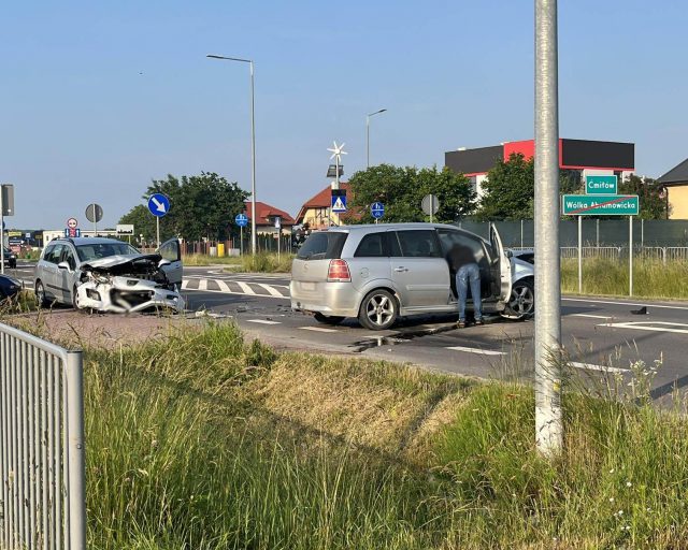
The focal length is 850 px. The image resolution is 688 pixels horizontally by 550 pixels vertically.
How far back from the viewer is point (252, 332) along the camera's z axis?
1315 cm

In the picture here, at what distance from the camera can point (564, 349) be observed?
534cm

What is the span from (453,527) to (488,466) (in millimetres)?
975

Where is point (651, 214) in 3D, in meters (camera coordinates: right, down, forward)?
(24.22, -4.78, 67.00)

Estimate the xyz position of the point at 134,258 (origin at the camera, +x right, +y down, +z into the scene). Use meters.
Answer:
(-3.82, -0.30, 15.55)

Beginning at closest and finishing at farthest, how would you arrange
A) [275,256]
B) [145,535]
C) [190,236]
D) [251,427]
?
[145,535], [251,427], [275,256], [190,236]

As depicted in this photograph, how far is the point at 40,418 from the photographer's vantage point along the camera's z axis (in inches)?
134

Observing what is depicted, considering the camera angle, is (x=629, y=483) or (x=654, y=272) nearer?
(x=629, y=483)

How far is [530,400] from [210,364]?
13.0 feet

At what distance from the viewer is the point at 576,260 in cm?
2645

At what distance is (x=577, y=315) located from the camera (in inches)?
625

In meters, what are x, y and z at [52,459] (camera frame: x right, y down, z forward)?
(-1.14, 0.72, 3.34)

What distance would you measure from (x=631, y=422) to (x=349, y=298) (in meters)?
8.41

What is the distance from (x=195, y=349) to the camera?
29.3ft

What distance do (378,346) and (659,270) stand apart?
545 inches

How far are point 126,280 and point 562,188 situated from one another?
5176 centimetres

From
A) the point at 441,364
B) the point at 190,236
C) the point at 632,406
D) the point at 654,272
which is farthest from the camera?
the point at 190,236

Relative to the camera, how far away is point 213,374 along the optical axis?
8531 mm

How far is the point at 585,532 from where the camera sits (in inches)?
167

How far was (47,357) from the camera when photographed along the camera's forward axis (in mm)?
3215

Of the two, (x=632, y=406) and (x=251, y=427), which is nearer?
(x=632, y=406)

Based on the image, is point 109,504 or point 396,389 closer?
point 109,504

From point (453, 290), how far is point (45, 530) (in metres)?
10.9
